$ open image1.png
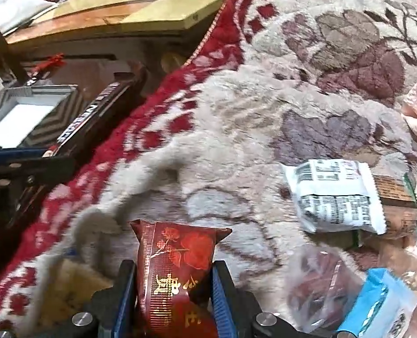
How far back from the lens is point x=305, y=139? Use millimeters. approximately 242 mm
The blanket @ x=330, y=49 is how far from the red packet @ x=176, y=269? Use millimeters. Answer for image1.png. approximately 332 mm
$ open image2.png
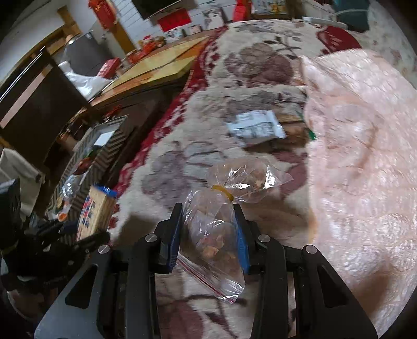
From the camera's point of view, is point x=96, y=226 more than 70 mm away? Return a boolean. true
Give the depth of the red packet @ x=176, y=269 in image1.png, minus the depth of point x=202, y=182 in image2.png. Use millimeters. -106 mm
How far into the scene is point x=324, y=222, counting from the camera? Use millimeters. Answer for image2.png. approximately 115 mm
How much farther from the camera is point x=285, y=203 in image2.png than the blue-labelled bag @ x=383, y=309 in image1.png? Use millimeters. 63 mm
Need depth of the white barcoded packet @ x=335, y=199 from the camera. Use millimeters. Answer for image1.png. approximately 171 mm
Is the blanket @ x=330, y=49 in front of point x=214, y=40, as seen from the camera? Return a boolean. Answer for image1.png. true
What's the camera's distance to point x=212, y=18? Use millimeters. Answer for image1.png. approximately 499 mm
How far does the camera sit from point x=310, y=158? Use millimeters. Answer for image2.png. approximately 179 mm
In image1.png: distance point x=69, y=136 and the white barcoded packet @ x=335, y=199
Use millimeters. approximately 190 mm
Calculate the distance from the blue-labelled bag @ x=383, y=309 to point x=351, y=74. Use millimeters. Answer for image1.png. approximately 291 mm
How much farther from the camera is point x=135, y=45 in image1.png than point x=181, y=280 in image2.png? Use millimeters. 408 mm
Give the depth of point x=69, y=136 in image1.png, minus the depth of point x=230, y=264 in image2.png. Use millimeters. 90 mm
